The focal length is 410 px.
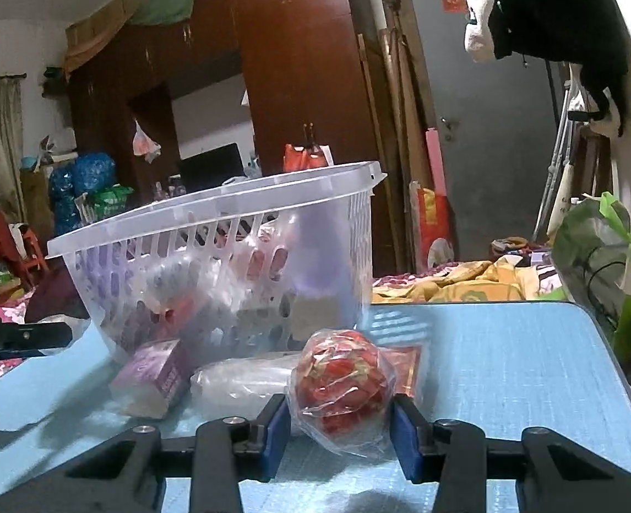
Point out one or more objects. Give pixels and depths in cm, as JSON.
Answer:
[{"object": "basket", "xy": [213, 225], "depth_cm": 26.2}, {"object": "table", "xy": [510, 368], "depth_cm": 23.1}, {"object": "white wrapped roll", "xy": [240, 387], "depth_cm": 20.0}, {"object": "flat red packet", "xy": [408, 368], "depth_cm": 21.3}, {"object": "purple box", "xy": [155, 379], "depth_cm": 24.3}]

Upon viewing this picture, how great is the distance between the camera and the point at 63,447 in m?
0.227

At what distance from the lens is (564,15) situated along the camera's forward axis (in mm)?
820

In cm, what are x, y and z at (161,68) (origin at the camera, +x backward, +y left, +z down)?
(-271.1, 115.5, -143.1)

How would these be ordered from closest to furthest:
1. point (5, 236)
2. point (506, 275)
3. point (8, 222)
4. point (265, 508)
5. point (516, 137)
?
point (265, 508) < point (506, 275) < point (516, 137) < point (5, 236) < point (8, 222)

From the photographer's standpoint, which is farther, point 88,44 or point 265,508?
point 88,44

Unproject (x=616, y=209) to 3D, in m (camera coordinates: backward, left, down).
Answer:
(-0.524, -0.474, -0.091)

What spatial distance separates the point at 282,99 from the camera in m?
2.428

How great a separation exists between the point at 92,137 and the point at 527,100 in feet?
11.128

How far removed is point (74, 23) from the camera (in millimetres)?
3165

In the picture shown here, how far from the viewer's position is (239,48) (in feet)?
8.012

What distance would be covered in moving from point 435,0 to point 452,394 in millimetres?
2676

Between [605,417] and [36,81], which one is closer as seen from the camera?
[605,417]

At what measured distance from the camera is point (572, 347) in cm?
23.7

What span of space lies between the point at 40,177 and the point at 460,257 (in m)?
3.473

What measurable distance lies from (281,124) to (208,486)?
2.569 meters

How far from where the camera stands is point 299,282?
26.8 cm

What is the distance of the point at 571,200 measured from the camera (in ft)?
4.186
